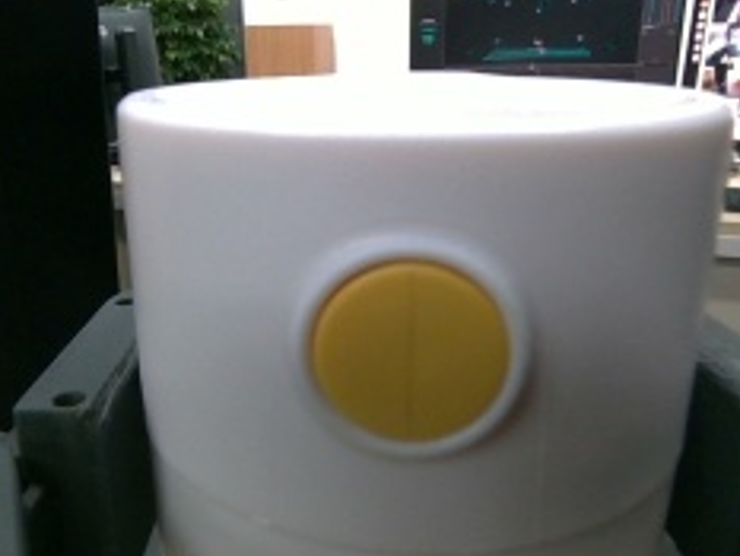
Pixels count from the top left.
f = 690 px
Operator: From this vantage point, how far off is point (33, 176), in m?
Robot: Around 1.315 m.
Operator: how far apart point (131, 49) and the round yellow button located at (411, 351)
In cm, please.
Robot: 206.7 cm
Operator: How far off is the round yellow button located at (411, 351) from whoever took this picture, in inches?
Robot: The depth is 2.3 in.
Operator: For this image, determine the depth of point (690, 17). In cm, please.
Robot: It's roughly 149.5 cm from the lens.
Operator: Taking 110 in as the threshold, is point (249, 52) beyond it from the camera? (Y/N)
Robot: Y
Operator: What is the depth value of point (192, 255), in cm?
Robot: 6.2 cm, roughly.
